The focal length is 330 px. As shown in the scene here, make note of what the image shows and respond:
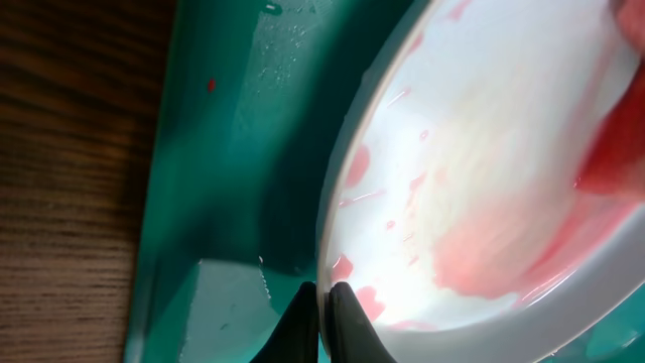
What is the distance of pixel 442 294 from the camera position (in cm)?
12.9

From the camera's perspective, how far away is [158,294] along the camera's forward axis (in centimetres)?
8.9

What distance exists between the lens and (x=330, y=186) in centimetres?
8.5

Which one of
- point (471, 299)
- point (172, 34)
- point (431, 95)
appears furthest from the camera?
point (471, 299)

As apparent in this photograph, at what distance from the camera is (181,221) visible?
8.1 cm

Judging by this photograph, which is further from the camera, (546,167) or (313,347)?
(546,167)

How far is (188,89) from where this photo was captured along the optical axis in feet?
0.224

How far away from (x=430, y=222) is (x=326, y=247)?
38 millimetres

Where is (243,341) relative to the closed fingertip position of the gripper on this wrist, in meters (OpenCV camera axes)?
(-0.026, 0.019, 0.013)

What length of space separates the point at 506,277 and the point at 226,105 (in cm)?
13.7

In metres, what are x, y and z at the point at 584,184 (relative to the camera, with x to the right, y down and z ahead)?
(0.105, 0.001, 0.130)

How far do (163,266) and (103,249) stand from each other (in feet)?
0.048

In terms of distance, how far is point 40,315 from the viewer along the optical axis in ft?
0.267

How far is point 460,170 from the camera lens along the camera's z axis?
0.330 ft

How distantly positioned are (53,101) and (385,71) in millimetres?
68

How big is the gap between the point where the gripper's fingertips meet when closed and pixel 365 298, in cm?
2.4

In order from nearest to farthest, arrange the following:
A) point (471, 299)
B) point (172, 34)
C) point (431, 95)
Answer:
point (172, 34)
point (431, 95)
point (471, 299)

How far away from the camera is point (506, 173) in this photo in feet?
0.362

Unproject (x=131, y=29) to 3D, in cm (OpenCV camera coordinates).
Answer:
(-3.6, -2.9, 6.1)

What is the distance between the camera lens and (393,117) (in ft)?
0.272

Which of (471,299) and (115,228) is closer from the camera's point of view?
(115,228)

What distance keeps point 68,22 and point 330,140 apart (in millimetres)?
55

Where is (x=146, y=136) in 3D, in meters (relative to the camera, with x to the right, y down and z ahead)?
(-0.039, -0.010, 0.071)

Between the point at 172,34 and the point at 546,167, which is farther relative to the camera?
the point at 546,167

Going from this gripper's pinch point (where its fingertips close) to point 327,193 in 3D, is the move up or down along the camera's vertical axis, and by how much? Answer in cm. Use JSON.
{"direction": "up", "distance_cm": 3.1}

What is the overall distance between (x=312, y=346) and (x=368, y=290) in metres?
0.049

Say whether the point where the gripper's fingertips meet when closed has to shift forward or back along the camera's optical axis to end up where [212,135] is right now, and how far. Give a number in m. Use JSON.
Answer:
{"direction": "back", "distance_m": 0.022}
